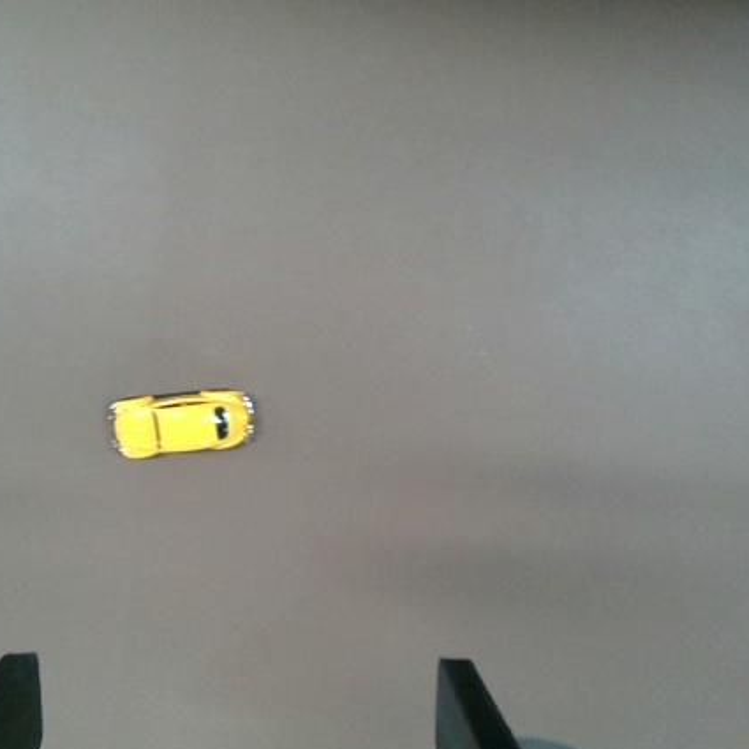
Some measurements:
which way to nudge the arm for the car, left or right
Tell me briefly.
Left, I think.
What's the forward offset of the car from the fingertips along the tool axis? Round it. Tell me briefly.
0.36 metres along the approach axis.
